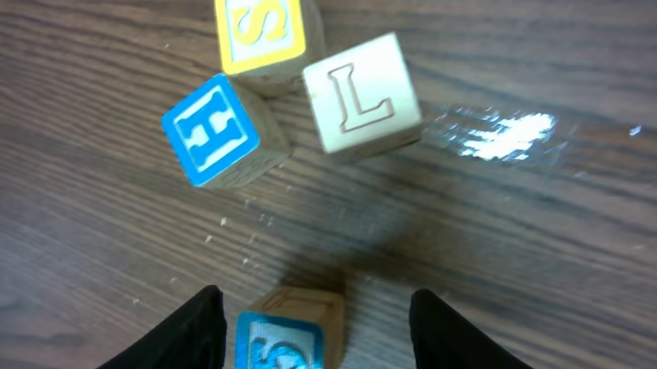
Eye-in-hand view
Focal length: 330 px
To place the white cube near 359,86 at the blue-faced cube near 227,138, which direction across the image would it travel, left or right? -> left
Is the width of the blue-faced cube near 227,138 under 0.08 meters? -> yes
